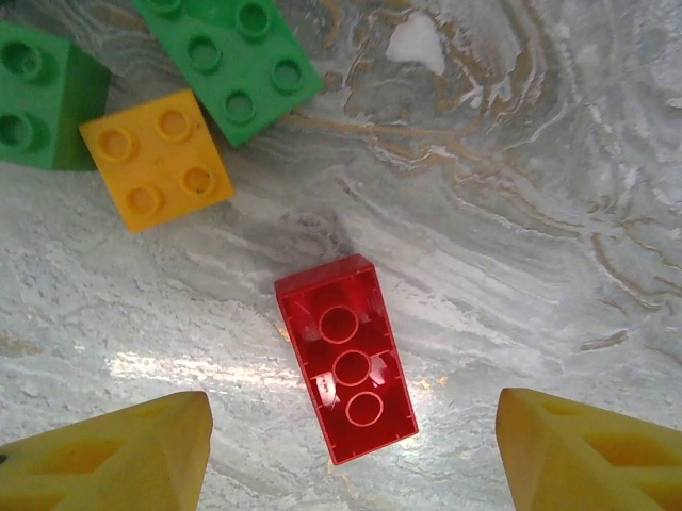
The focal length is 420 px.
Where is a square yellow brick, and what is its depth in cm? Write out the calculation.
Location: (156, 158)
Endpoints: (136, 107), (178, 216)
Size in the image = sqrt((178 - 136)^2 + (216 - 107)^2) = 117 px
Actual size ≈ 3.1 cm
Depth = focal length * actual size / size in the image = 420 * 3.1 / 117 = 11.1 cm
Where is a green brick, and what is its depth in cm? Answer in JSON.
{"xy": [240, 63], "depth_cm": 11.4}
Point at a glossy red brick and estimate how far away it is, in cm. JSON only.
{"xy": [346, 361], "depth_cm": 14.0}
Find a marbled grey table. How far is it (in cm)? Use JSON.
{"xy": [513, 212], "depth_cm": 16.2}
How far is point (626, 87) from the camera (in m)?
0.162
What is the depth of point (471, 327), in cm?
16.8
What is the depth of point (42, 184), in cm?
12.7
